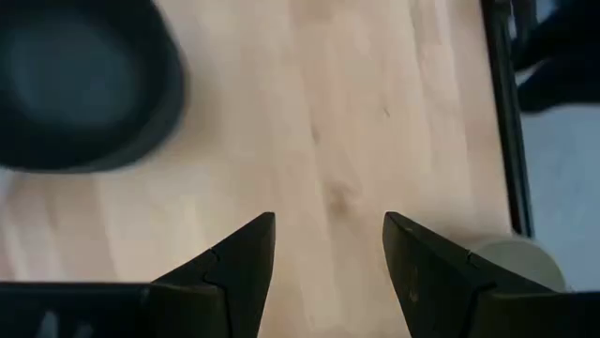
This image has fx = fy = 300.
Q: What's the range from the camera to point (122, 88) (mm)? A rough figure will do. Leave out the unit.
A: 270
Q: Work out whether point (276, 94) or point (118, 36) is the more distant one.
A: point (276, 94)
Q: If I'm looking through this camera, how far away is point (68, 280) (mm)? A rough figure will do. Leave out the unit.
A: 318
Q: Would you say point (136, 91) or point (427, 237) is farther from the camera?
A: point (136, 91)
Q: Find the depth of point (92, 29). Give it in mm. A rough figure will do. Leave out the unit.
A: 262
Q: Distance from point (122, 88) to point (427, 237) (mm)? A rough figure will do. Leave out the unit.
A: 286
